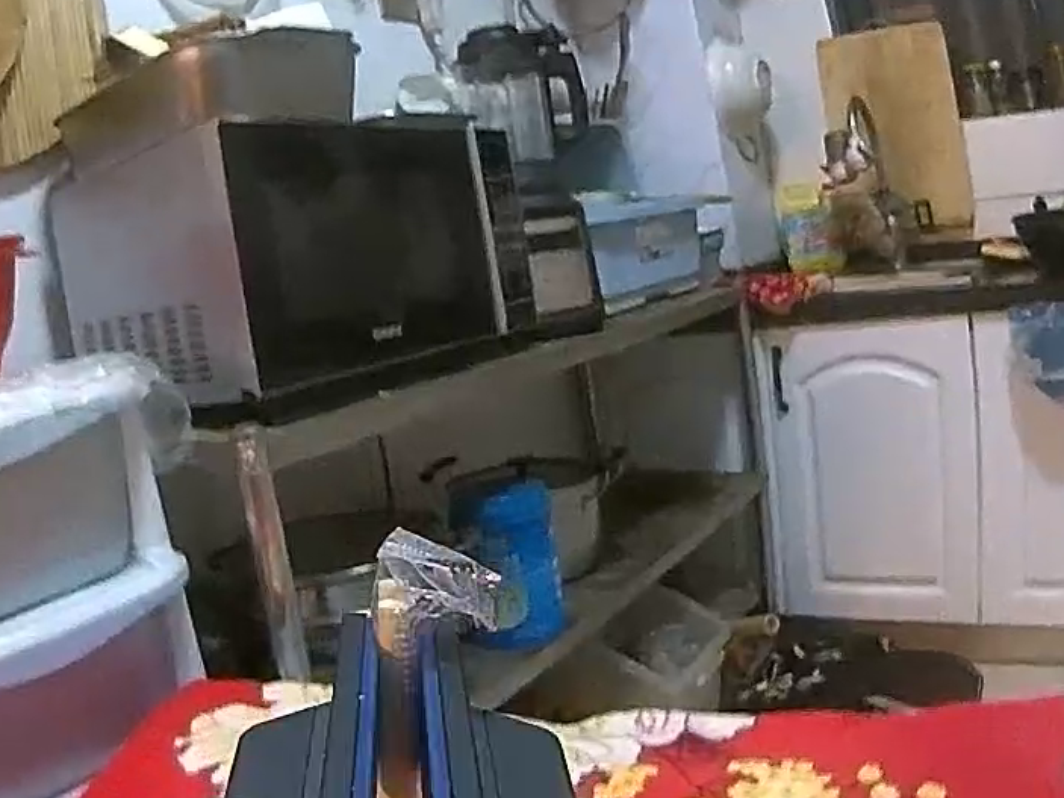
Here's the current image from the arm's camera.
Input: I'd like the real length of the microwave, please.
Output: 55.8 cm, roughly.
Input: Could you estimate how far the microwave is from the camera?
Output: Depth: 86.4 cm.
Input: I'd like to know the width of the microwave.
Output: It measures about 27.6 cm.
